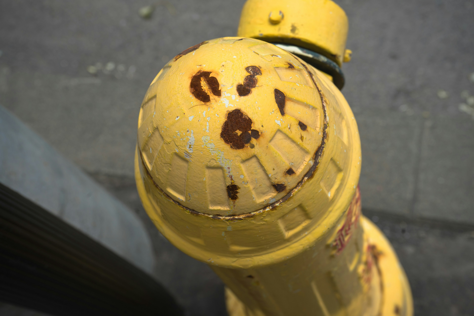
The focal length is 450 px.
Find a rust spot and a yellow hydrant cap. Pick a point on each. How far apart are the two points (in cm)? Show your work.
Rust spot: at (236, 129), depth: about 45.4 cm
Yellow hydrant cap: at (243, 151), depth: about 45.7 cm
Offset in the image plane: about 2.3 cm
Depth offset = 45.7 - 45.4 = 0.3 cm
Distance = sqrt(offset in the image plane^2 + depth offset^2) = sqrt(2.3^2 + 0.3^2) = 2.3 cm
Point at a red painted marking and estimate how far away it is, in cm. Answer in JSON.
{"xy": [348, 223], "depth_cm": 61.8}
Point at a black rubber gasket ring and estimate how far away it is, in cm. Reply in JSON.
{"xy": [317, 62], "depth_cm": 67.0}
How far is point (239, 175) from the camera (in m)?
0.467
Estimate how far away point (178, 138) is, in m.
0.467
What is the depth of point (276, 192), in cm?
48.2
